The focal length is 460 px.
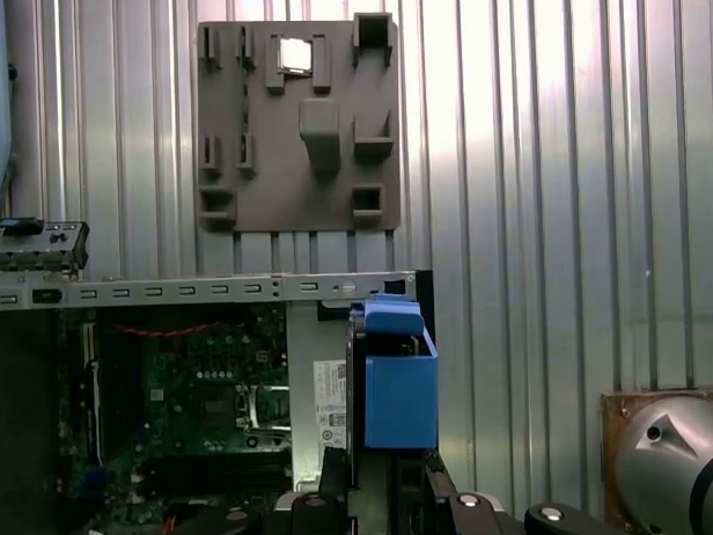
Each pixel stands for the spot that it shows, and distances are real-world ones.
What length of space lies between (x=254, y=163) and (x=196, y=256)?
11.3 cm

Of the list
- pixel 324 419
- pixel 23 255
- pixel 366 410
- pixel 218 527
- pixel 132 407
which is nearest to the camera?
pixel 218 527

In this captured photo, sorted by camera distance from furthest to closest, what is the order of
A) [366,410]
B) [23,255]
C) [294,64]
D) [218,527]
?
[294,64], [23,255], [366,410], [218,527]

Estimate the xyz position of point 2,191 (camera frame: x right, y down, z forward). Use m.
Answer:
(-0.356, -0.076, 0.456)

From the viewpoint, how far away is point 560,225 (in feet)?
1.581

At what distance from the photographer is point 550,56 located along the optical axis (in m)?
0.487

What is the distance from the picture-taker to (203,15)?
479 mm

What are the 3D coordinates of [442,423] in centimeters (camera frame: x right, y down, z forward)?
(9.0, 16.3, 47.5)

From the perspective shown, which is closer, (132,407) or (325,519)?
(325,519)

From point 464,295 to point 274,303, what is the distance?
196mm

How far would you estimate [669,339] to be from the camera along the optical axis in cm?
48.2

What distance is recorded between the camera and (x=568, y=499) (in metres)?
0.478

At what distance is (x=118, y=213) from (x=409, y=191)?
303mm

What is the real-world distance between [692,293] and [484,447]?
0.277m

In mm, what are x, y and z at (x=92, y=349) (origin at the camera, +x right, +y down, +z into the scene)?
(-259, 80, 443)

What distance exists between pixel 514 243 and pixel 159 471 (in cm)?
42.9

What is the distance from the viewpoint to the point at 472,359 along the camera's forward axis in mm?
477

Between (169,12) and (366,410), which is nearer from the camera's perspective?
(366,410)

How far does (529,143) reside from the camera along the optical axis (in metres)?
0.483

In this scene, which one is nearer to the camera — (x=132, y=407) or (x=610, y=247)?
(x=132, y=407)

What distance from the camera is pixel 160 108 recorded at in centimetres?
47.6

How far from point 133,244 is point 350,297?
28.5cm

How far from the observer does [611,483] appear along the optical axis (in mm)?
470
